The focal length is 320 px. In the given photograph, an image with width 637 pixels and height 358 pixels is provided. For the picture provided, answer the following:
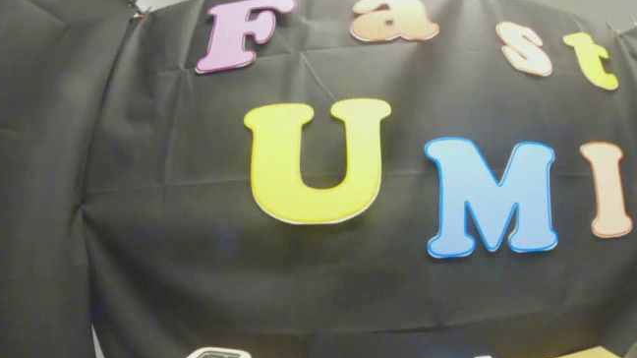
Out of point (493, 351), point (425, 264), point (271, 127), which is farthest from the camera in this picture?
point (271, 127)

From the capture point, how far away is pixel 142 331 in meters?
0.69

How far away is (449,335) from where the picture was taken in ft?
1.63

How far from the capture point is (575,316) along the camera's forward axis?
575 mm

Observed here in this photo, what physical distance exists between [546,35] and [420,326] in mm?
1087

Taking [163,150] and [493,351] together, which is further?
[163,150]

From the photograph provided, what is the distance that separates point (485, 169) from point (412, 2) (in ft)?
2.09

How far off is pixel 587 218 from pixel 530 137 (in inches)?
11.90

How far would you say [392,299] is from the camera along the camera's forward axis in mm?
652

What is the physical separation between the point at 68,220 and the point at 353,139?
789 mm

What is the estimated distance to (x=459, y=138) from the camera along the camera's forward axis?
71.4 cm

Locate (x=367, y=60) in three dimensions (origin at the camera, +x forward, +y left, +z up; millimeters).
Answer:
(786, -122, 366)

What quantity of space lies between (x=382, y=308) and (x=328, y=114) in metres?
0.54

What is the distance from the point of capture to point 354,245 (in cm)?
67.9

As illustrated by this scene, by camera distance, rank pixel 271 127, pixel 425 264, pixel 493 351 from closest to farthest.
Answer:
pixel 493 351 → pixel 425 264 → pixel 271 127

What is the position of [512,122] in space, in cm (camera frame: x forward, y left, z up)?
(70.5, -49.9, 19.2)

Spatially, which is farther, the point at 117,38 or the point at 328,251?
the point at 117,38

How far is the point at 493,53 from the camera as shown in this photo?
2.430 feet

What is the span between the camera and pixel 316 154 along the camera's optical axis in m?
0.75

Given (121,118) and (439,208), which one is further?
(121,118)

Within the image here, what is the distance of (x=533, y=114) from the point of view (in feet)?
2.29

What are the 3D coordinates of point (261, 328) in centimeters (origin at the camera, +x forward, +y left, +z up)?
(67.6, 14.5, -40.4)
